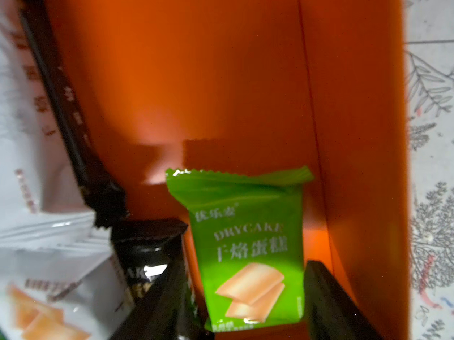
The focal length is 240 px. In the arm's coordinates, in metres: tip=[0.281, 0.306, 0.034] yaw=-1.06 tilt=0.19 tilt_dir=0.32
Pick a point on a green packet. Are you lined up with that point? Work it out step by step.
Green packet: at (244, 212)
Where the gripper would land: (246, 269)
Offset right in the image: about -0.001 m
Offset up in the image: about 0.025 m
Image right, in the arm's axes = (cos(yaw), sin(yaw)) = (cos(-1.06), sin(-1.06)) = (0.489, -0.872)
Image up, in the arm's axes = (-sin(yaw), cos(yaw)) = (0.872, 0.489)
Move = offset right * image right + offset up * image up = -0.001 * (0.489, -0.872) + 0.025 * (0.872, 0.489) = (0.021, 0.013) m
Goal = tip + move = (0.281, 0.306) + (0.021, 0.013) = (0.302, 0.319) m
Distance to move = sqrt(0.021^2 + 0.013^2) = 0.025 m
Lined up (within 0.02 m)? 0.025 >= 0.02, so no
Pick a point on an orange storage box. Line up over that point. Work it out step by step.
Orange storage box: at (227, 30)
Where the gripper would land: (246, 269)
Offset right in the image: about -0.006 m
Offset up in the image: about 0.085 m
Image right, in the arm's axes = (cos(yaw), sin(yaw)) = (cos(-1.06), sin(-1.06)) = (0.489, -0.872)
Image up, in the arm's axes = (-sin(yaw), cos(yaw)) = (0.872, 0.489)
Move = offset right * image right + offset up * image up = -0.006 * (0.489, -0.872) + 0.085 * (0.872, 0.489) = (0.071, 0.047) m
Goal = tip + move = (0.281, 0.306) + (0.071, 0.047) = (0.352, 0.353) m
Distance to move = sqrt(0.071^2 + 0.047^2) = 0.085 m
Already lined up (within 0.02 m)? 0.085 >= 0.02, so no
